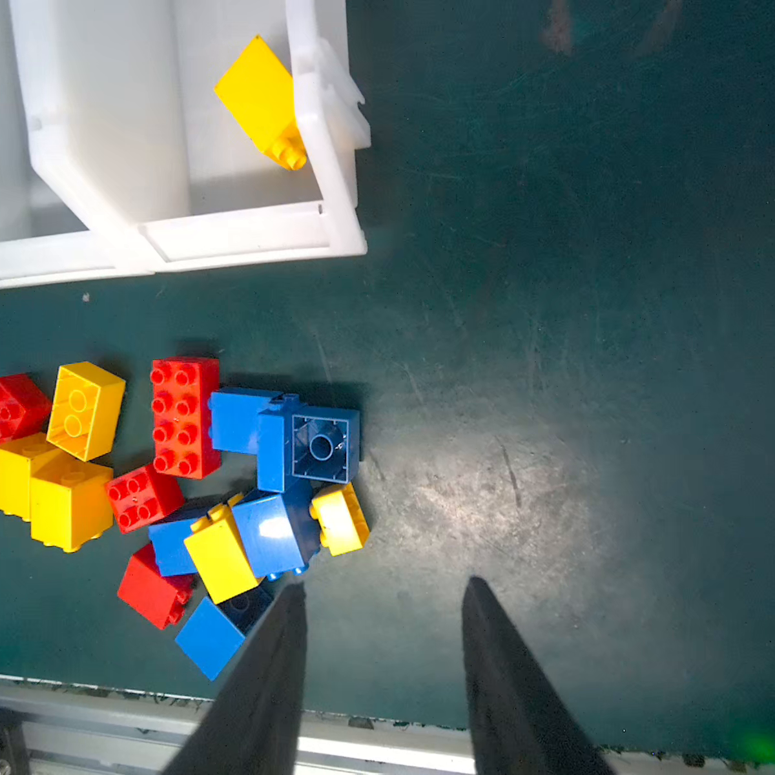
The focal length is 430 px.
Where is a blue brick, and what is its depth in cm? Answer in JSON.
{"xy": [237, 405], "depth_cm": 24.7}
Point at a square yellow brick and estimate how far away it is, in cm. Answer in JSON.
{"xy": [73, 515], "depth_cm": 26.7}
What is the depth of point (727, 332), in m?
0.196
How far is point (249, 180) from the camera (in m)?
0.242
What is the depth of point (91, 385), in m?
0.269
